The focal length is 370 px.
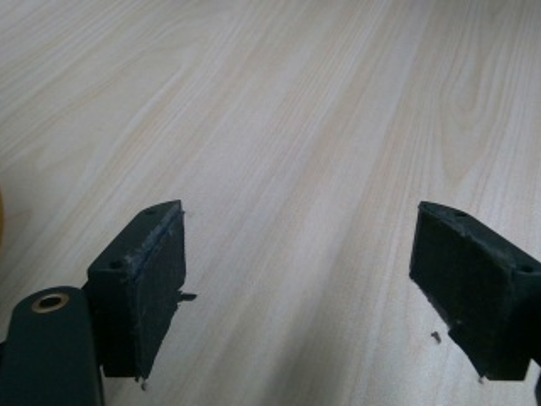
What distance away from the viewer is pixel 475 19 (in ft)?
0.817

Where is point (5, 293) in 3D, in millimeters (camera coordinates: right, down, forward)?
(-104, 36, 143)

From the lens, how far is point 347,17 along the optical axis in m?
0.247

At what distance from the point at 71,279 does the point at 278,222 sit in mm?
88

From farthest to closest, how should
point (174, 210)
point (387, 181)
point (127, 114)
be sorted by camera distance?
point (127, 114), point (387, 181), point (174, 210)

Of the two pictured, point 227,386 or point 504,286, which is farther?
point 227,386

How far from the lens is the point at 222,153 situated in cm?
18.2

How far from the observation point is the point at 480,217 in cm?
16.5

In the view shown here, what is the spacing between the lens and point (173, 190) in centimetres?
17.0

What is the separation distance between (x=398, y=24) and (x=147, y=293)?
24.5 cm

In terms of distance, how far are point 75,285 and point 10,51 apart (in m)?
0.170

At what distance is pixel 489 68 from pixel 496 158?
2.84 inches

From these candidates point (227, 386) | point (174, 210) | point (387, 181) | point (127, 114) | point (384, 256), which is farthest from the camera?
point (127, 114)

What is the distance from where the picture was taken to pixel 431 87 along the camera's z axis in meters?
0.211

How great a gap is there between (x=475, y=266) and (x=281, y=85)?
159mm

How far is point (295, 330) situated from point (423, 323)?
4.9 cm

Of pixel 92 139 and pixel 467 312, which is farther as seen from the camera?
pixel 92 139

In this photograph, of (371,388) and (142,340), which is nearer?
(142,340)

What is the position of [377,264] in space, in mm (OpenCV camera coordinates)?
(44, 25, 152)

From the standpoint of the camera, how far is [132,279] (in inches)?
2.66

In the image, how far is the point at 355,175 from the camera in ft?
0.577

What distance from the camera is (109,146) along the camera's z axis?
184 millimetres

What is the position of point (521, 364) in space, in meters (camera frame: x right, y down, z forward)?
(0.050, 0.032, 0.072)
